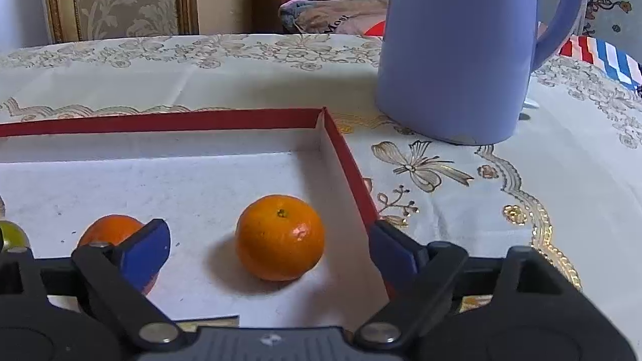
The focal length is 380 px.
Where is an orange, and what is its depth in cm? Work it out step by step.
Location: (279, 233)
Opposite edges: (235, 237), (324, 237)
Apparent size = 324 - 235 = 89 px
True size ~ 4.2 cm
Depth = focal length * true size / apparent size = 380 * 4.2 / 89 = 17.9 cm
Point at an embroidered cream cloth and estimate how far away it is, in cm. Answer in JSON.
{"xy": [588, 180], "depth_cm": 23.2}
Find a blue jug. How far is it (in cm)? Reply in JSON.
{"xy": [461, 50], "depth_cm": 26.7}
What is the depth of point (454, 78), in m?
0.277
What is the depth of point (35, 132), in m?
0.256
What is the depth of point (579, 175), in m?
0.239
